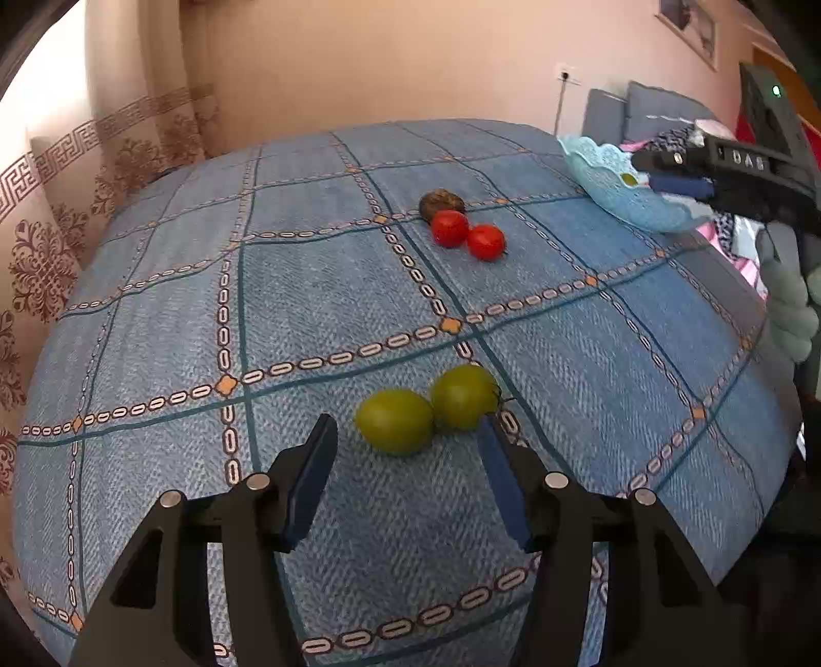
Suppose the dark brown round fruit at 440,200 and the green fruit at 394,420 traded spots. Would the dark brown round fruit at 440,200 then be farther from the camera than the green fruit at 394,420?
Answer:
no
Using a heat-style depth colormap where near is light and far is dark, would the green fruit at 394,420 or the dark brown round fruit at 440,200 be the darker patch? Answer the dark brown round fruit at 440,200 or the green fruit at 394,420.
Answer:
the dark brown round fruit
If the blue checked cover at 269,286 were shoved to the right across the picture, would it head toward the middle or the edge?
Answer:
the middle
